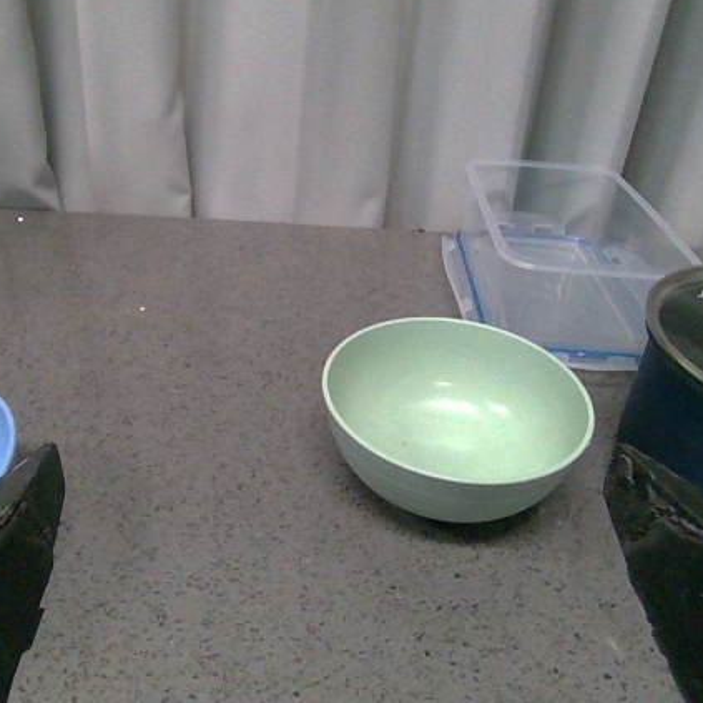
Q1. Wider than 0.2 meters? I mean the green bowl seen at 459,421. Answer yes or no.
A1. No.

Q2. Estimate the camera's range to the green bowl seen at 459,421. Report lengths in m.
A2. Roughly 0.394 meters.

